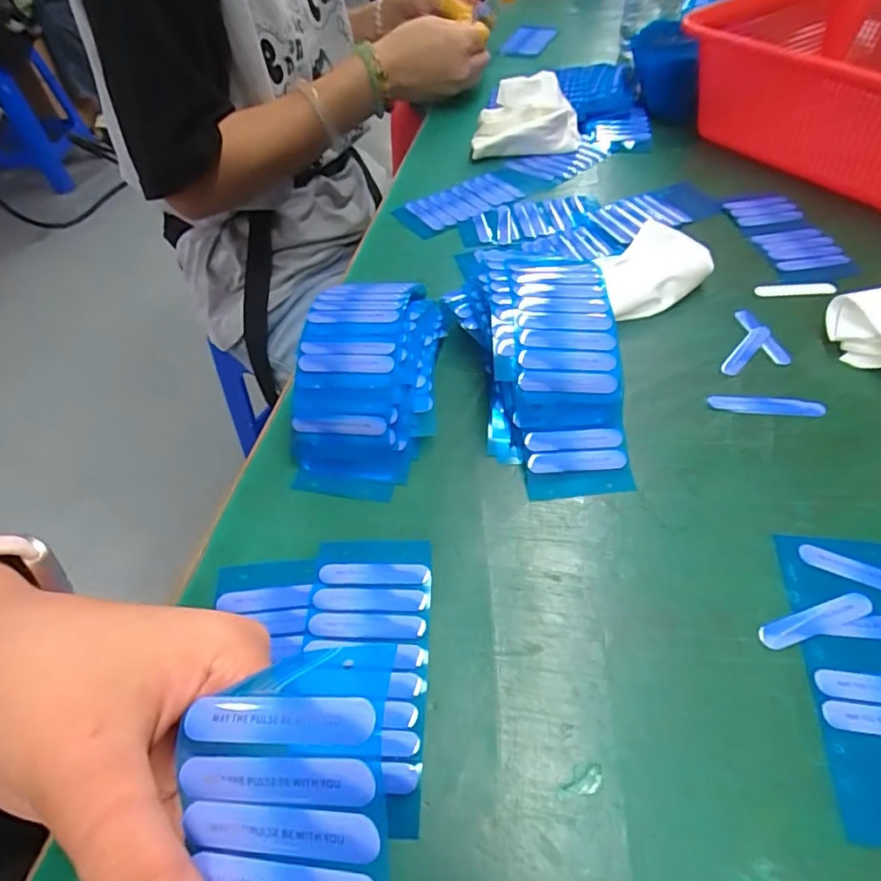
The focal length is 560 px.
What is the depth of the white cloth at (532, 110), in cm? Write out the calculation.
Endpoints: (472, 137), (581, 137)
Physical size: about 10.0 cm
Size in the image = 581 - 472 = 109 px
Depth = focal length * physical size / size in the image = 560 * 10.0 / 109 = 51.4 cm
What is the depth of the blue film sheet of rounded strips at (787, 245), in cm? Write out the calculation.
Endpoints: (721, 204), (853, 273)
Physical size: about 11.2 cm
Size in the image = sqrt((853 - 721)^2 + (273 - 204)^2) = 149 px
Depth = focal length * physical size / size in the image = 560 * 11.2 / 149 = 42.1 cm
